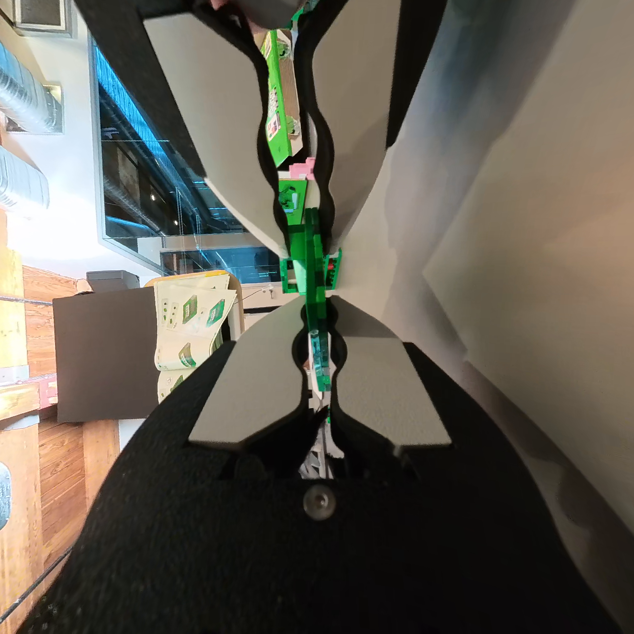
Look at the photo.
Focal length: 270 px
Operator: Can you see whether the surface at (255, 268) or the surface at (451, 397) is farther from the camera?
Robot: The surface at (255, 268)
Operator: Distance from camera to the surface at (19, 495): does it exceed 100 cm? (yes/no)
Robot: Yes
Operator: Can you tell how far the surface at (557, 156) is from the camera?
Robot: 6.6 cm
